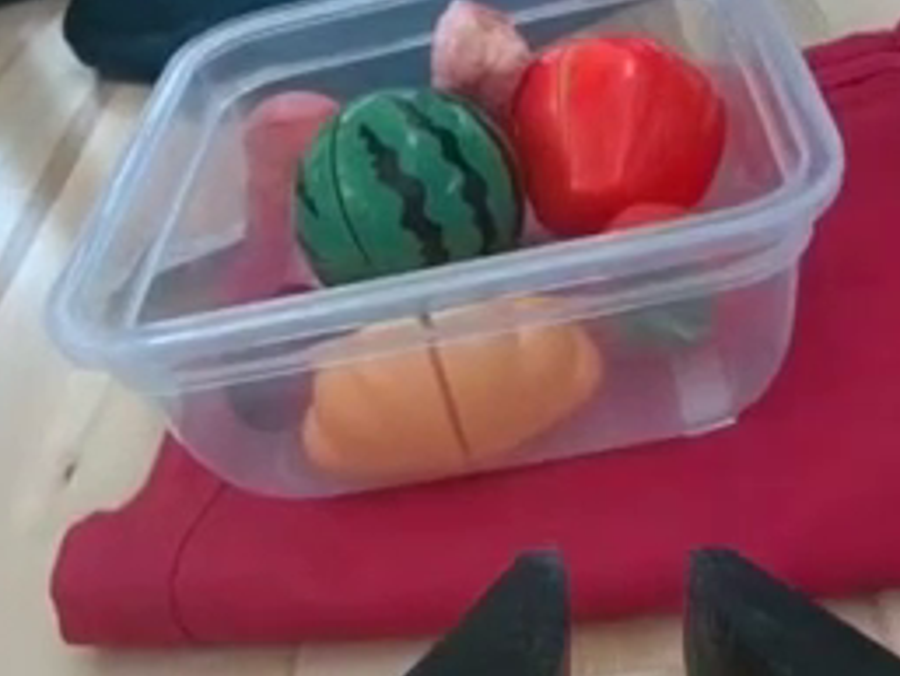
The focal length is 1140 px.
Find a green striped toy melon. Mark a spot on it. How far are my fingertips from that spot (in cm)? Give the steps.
Where the fingertips would meet: pixel (624, 588), depth ≈ 10.9 cm
Green striped toy melon: pixel (411, 197), depth ≈ 28.3 cm
Forward = object depth − fingertip depth = 28.3 − 10.9 = 17.4 cm
Right of the fingertips ≈ -3.6 cm
Down from the fingertips ≈ -6.8 cm
Total distance = √(forward² + right² + down²) = √(17.4² + (-3.6)² + (-6.8)²) = 19.0 cm
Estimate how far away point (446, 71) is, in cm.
31.9
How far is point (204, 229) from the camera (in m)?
0.309
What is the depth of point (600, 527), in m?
0.244
